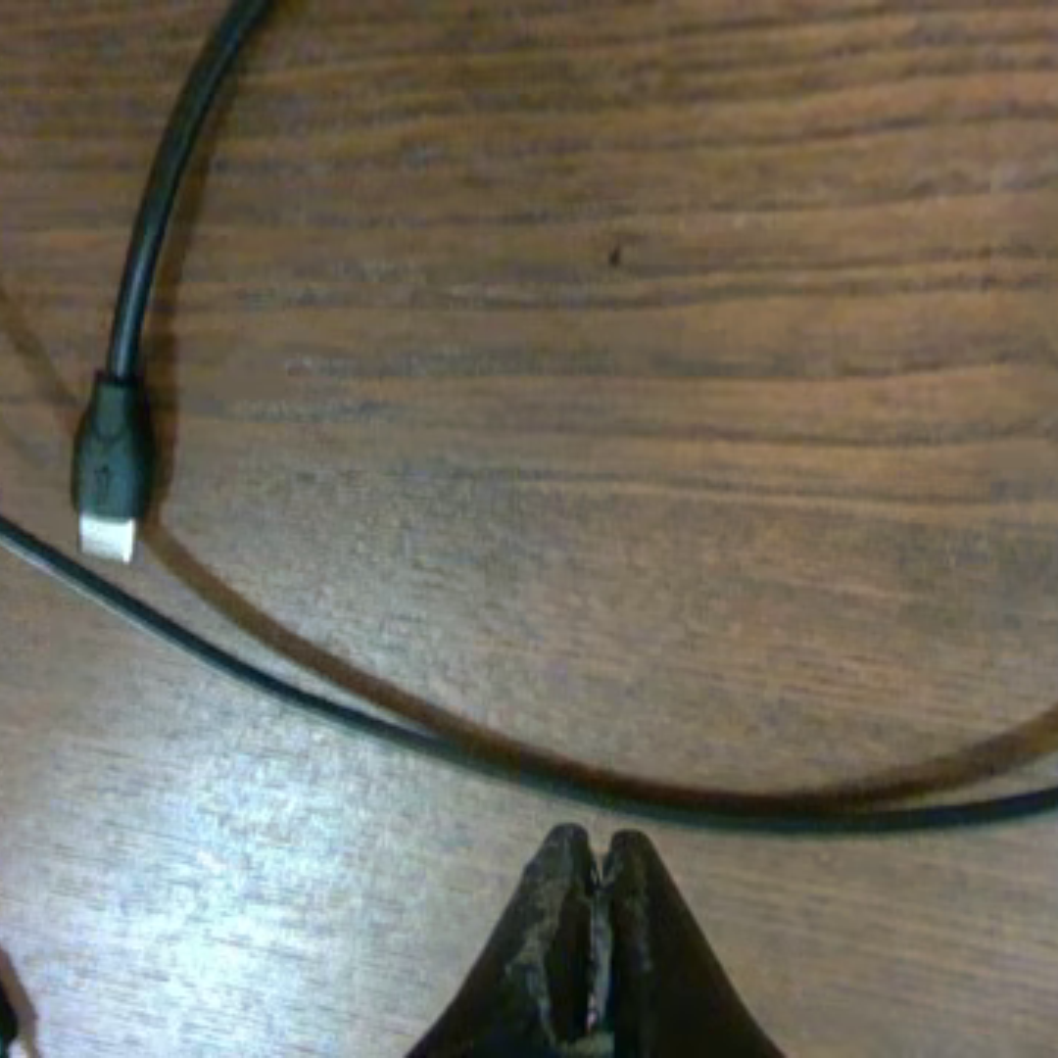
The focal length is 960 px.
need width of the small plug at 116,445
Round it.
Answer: 1 centimetre.
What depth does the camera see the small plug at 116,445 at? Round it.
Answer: 14 centimetres.
